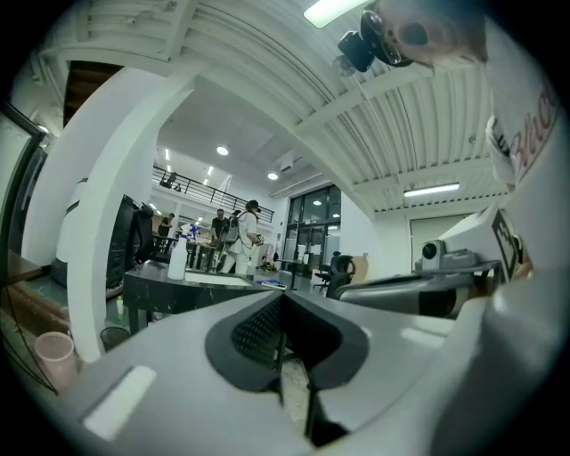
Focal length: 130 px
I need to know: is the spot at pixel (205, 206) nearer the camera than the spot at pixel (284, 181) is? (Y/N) Y.
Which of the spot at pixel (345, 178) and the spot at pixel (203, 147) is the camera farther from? The spot at pixel (203, 147).
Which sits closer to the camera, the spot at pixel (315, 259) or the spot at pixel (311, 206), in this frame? The spot at pixel (315, 259).
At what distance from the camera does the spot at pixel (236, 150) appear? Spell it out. Eighteen feet.
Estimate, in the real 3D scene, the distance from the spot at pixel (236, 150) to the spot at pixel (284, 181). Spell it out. Ten feet.
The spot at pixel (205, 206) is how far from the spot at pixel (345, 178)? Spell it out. Eighteen feet.
